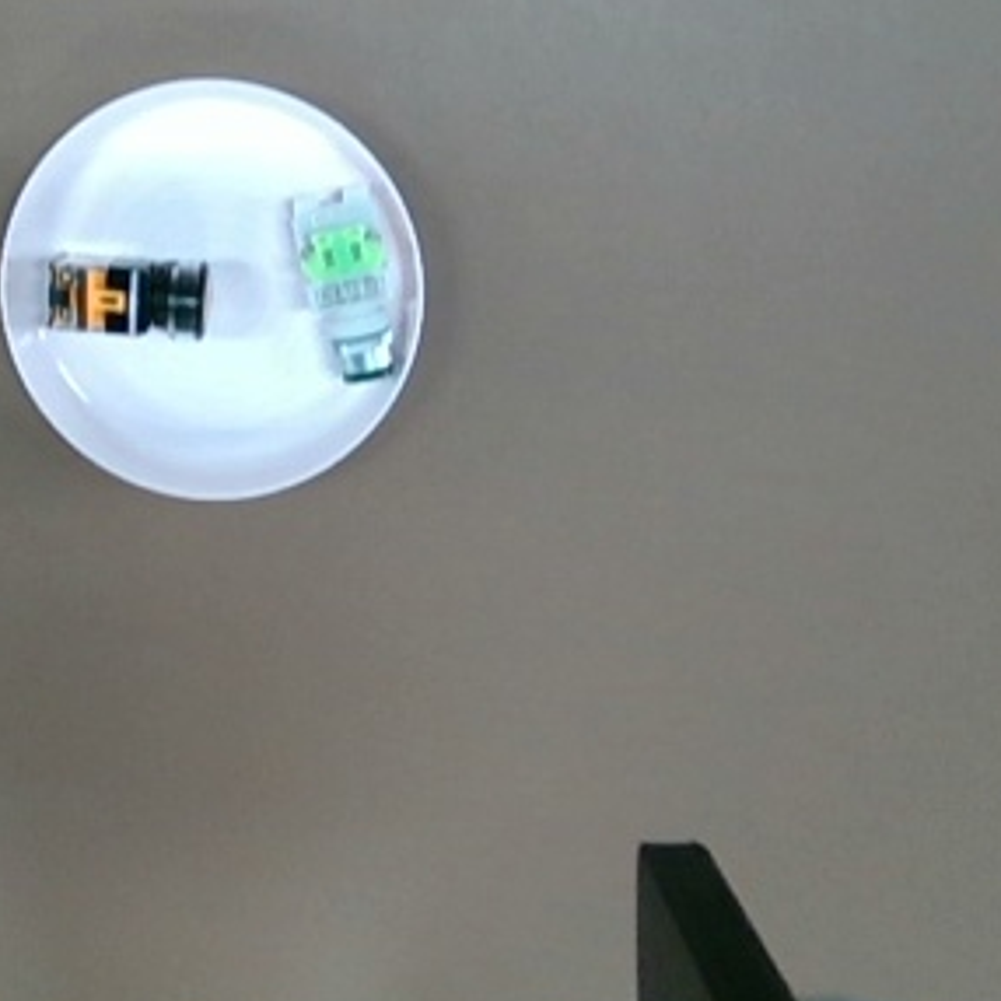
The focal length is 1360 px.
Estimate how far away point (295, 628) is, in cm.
64.4
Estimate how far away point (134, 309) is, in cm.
57.4
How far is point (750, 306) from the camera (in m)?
0.605
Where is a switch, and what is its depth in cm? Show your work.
Pixel: (131, 302)
Endpoints: (50, 294), (204, 300)
Apparent span = √((204 - 50)² + (300 - 294)²) = 154 px
Physical span ≈ 6.5 cm
Depth = focal length · physical span / apparent span = 1360 · 6.5 / 154 = 57.4 cm
